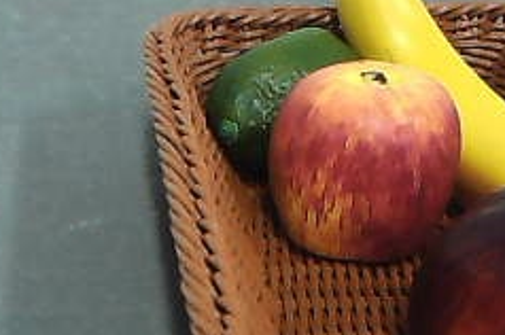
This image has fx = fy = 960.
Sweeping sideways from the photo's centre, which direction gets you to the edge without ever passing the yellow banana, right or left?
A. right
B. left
B.

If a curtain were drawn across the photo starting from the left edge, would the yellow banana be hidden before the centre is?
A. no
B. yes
A.

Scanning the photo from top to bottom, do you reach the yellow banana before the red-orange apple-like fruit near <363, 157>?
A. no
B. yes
B.

